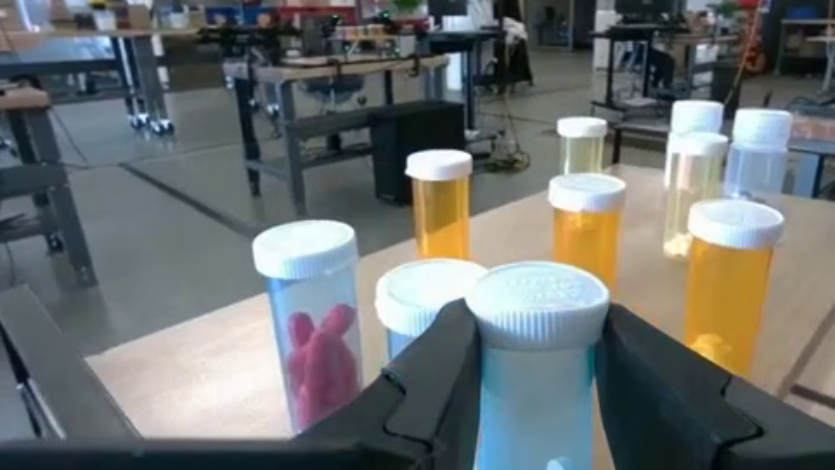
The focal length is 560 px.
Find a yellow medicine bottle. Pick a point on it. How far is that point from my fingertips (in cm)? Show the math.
Where the fingertips would meet: pixel (547, 331), depth ≈ 11.0 cm
Yellow medicine bottle: pixel (737, 228), depth ≈ 16.2 cm
Forward = object depth - fingertip depth = 16.2 - 11.0 = 5.2 cm
Right of the fingertips ≈ 6.0 cm
Down from the fingertips ≈ -2.1 cm
Distance = √(forward² + right² + down²) = √(5.2² + 6.0² + (-2.1)²) = 8.2 cm
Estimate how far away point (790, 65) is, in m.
5.802
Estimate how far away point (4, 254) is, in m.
2.786
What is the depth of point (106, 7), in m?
4.790
